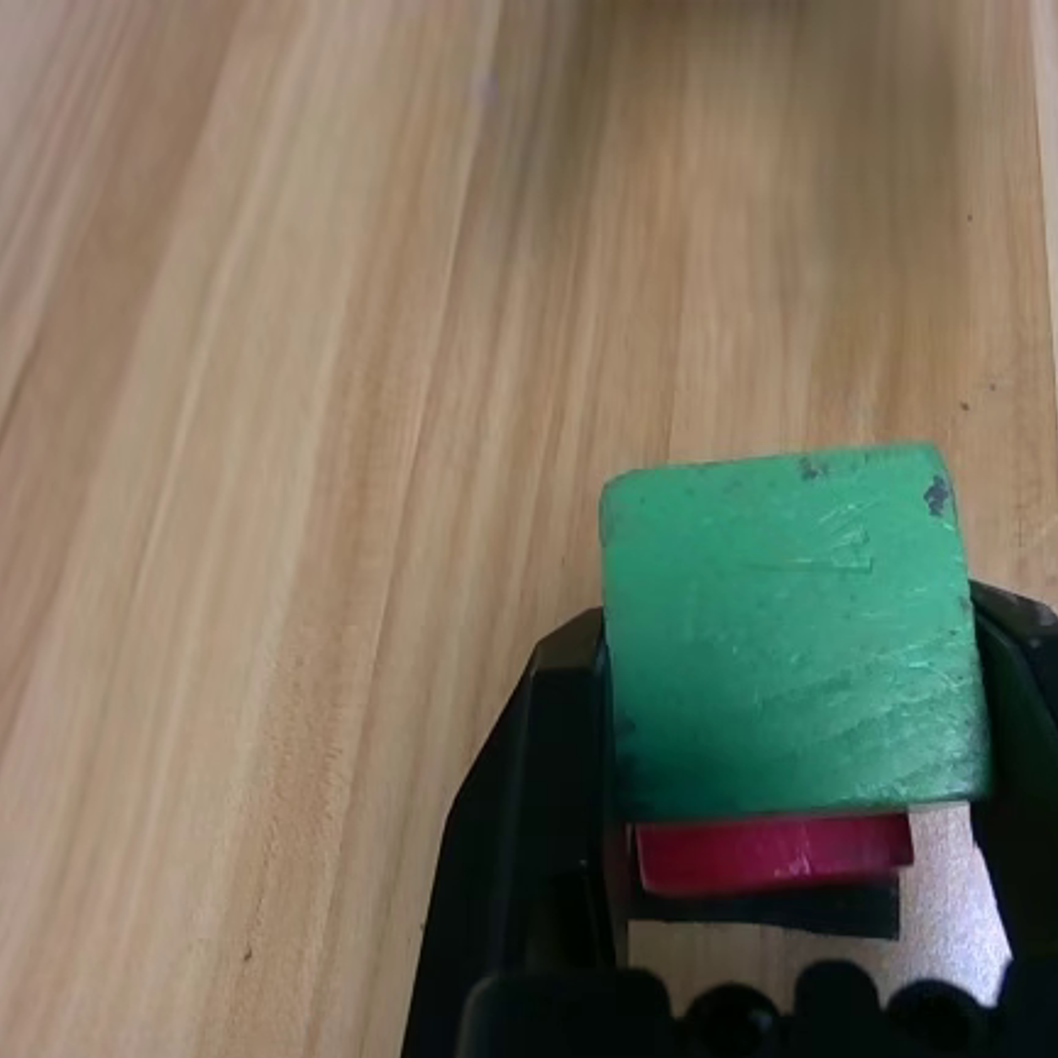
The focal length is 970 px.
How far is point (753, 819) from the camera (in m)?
0.110
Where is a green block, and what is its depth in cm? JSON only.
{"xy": [788, 592], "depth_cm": 11.4}
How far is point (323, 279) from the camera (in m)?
0.234
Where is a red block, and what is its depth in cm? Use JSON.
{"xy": [761, 853], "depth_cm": 11.5}
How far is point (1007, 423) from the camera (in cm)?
20.3
